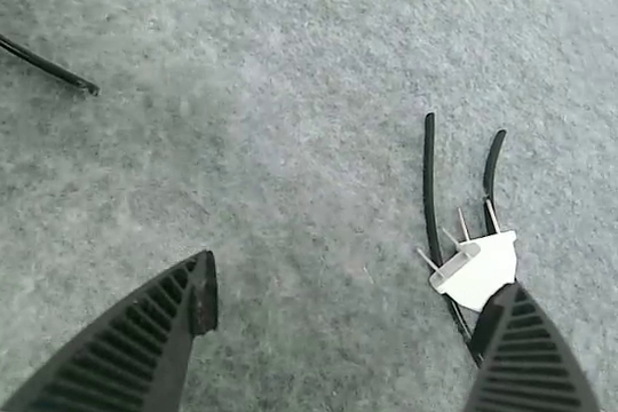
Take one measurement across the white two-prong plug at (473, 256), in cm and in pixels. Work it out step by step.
Real size ≈ 3.6 cm
Edges: (437, 289), (501, 232)
Apparent size = √((501 - 437)² + (289 - 232)²) = 86 px
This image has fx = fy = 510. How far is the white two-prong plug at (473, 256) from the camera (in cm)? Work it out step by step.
Distance = focal length × real size / apparent size = 510 × 3.6 / 86 = 21.3 cm
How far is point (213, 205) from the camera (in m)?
0.182
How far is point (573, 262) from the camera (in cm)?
24.0
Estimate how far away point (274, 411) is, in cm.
16.4
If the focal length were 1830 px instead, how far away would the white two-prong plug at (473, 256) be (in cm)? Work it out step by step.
Distance = focal length × real size / apparent size = 1830 × 3.6 / 86 = 76.6 cm
